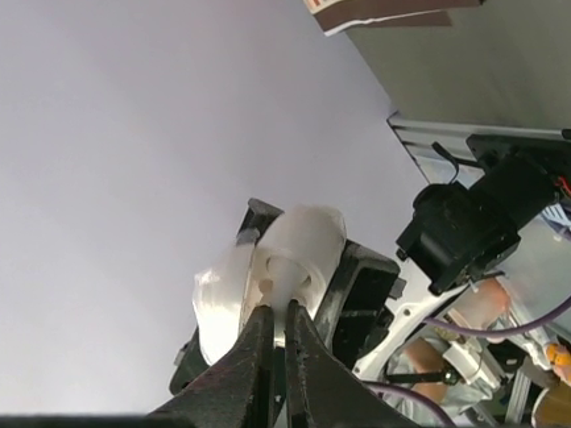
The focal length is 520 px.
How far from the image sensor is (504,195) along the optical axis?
46.9 cm

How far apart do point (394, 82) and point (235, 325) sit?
0.577 m

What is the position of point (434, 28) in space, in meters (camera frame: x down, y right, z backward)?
(-0.175, 0.141, -0.492)

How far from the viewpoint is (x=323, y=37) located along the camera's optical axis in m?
0.717

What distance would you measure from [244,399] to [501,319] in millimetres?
936

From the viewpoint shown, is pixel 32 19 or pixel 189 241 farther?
pixel 189 241

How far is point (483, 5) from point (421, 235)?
0.194 m

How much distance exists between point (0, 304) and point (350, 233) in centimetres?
50.4

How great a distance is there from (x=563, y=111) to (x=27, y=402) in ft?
2.520

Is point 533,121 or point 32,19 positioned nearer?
point 533,121

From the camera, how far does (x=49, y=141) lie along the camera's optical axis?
26.53 inches

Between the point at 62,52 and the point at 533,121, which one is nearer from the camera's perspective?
the point at 533,121

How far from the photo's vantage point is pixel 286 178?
0.750 meters

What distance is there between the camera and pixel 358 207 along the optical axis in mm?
783

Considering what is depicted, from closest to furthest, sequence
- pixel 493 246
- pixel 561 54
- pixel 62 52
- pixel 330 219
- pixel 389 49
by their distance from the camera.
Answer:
pixel 330 219 → pixel 561 54 → pixel 493 246 → pixel 389 49 → pixel 62 52

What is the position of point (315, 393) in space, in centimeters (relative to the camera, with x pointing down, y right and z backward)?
(2.9, 0.5, -8.2)

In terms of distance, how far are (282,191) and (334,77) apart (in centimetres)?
17.6

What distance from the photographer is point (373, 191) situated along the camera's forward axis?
78.3cm

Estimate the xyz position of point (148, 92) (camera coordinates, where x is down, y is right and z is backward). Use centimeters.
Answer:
(-15.8, -17.9, -68.7)

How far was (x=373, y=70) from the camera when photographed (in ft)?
2.275

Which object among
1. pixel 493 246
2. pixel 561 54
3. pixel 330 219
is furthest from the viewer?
pixel 493 246

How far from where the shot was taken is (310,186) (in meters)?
0.761

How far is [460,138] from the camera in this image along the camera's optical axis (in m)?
0.608
